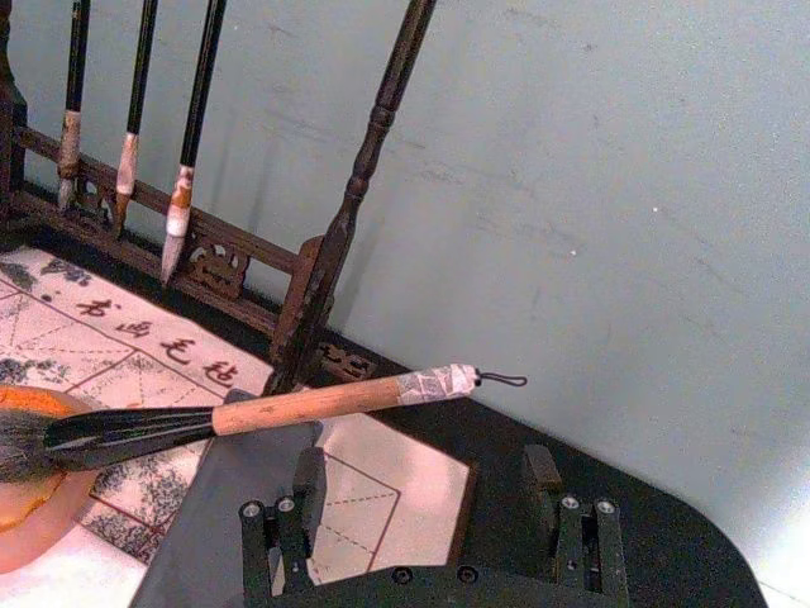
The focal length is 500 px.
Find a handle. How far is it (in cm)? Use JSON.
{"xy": [453, 380], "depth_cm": 21.0}
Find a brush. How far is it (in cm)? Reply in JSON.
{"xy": [179, 215], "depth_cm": 30.3}
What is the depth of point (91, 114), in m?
0.458
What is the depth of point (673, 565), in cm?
35.7
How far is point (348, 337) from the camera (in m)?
0.465
